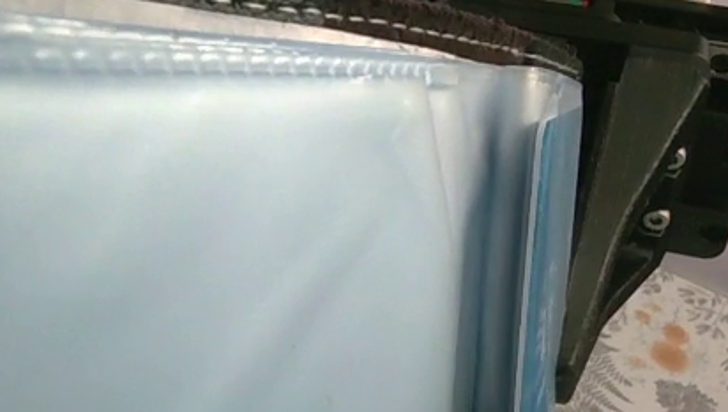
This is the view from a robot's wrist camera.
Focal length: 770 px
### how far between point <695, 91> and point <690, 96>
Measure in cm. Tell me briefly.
I get 0.2 cm.

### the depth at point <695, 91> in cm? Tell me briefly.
It's about 16.2 cm away.

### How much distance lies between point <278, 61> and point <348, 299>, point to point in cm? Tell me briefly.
2.4 cm

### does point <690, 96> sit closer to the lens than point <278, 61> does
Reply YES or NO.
NO.

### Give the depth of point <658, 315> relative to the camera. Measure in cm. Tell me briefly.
It's about 77.9 cm away.

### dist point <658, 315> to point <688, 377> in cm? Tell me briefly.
8.8 cm or so.

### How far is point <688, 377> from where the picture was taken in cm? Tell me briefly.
Close to 70.7 cm.

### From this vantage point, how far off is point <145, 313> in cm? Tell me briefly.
Close to 6.1 cm.

